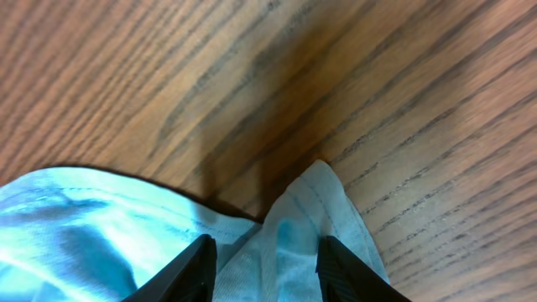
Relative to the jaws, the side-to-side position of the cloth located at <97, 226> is 70 mm left.
